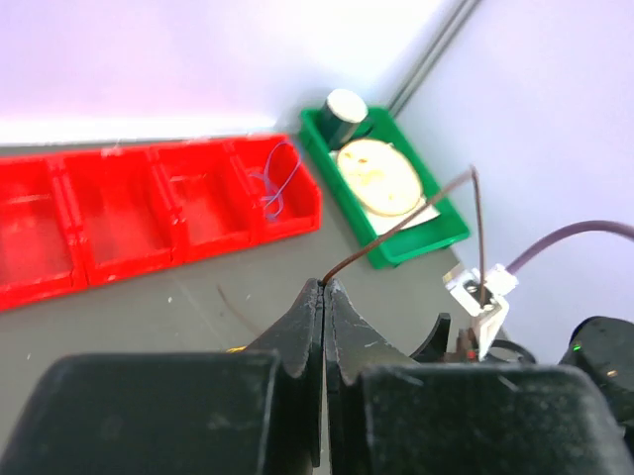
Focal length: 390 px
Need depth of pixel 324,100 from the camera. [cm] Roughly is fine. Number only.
85

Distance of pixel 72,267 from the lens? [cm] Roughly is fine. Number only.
47

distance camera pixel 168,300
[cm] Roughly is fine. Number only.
54

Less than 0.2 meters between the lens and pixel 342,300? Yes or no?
Yes

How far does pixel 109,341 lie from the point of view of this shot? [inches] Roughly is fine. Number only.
19

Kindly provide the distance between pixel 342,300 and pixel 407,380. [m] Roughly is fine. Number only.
0.08

